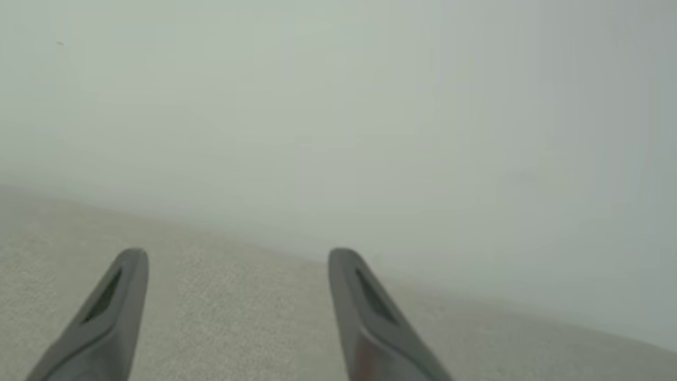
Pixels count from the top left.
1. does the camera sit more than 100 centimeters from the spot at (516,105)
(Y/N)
N
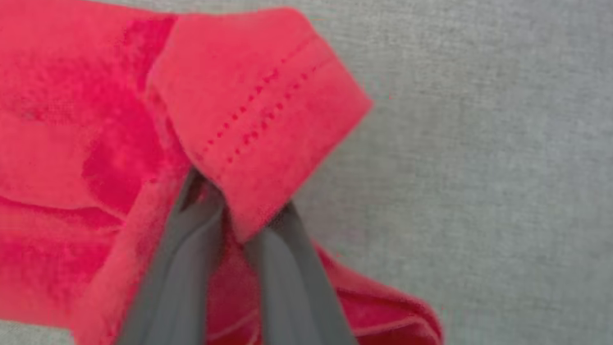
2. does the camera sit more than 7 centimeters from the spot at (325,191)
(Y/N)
Y
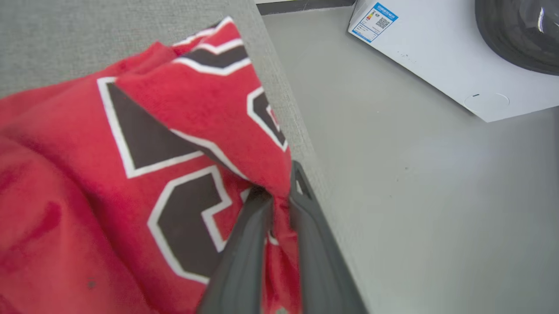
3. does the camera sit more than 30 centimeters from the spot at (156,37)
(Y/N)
N
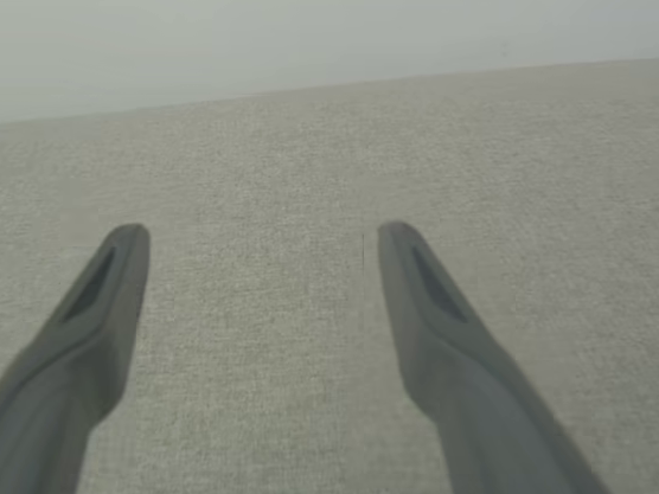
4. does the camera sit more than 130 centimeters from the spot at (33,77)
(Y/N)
N
